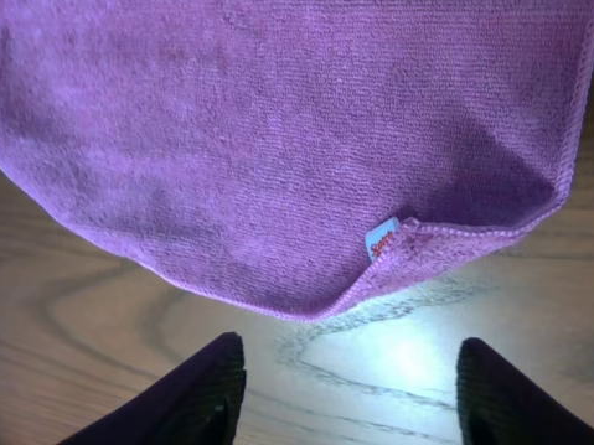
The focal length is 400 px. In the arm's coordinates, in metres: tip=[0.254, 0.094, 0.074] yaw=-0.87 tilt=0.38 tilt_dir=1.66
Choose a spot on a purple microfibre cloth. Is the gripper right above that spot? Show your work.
Purple microfibre cloth: pixel (220, 129)
Spot straight below the gripper: (396, 288)
Error right in the picture: about -0.093 m
Error up in the picture: about 0.056 m
Picture right, in the arm's axes = (cos(yaw), sin(yaw)) = (cos(-0.87), sin(-0.87)) = (0.645, -0.764)
Picture up, in the arm's axes = (-sin(yaw), cos(yaw)) = (0.764, 0.645)
Move = error right * picture right + error up * picture up = -0.093 * (0.645, -0.764) + 0.056 * (0.764, 0.645) = (-0.017, 0.107) m
New position = tip + move = (0.254, 0.094) + (-0.017, 0.107) = (0.237, 0.201) m
Distance to move = sqrt((-0.017)^2 + 0.107^2) = 0.108 m
Lined up (within 0.02 m)? 0.108 >= 0.02, so no
